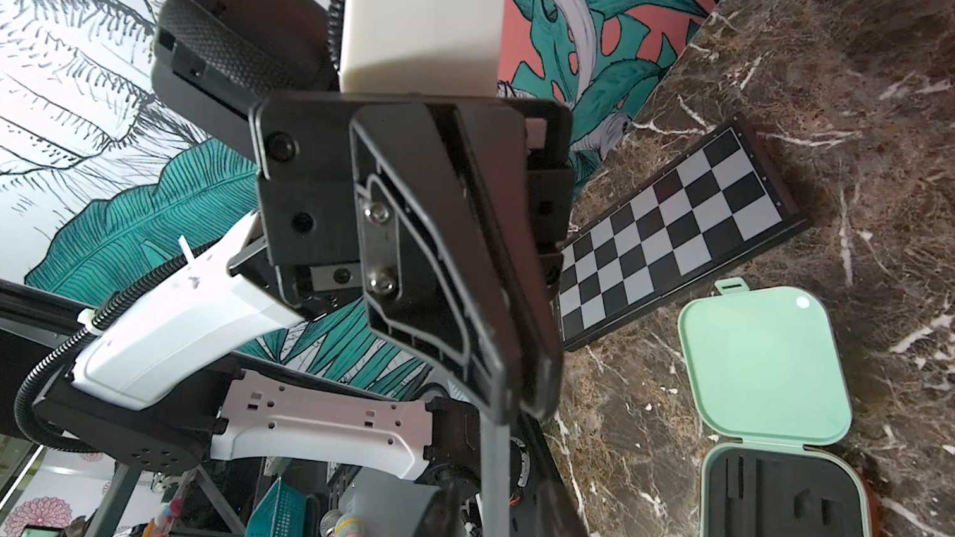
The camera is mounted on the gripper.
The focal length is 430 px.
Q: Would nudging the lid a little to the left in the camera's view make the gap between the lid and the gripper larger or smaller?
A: smaller
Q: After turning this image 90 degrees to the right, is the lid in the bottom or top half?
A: bottom
